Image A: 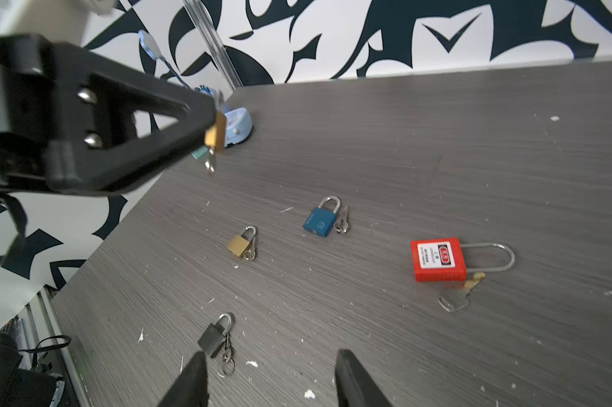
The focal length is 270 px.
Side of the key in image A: right.
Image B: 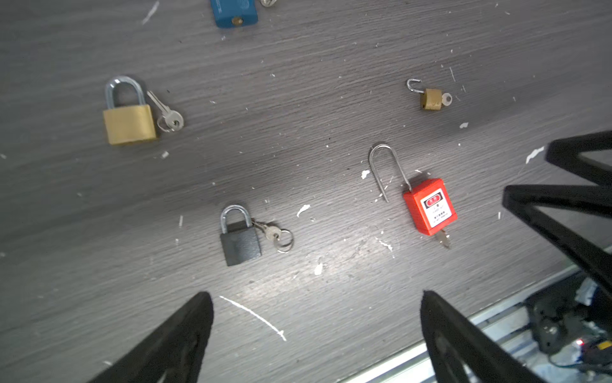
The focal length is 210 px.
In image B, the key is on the left.
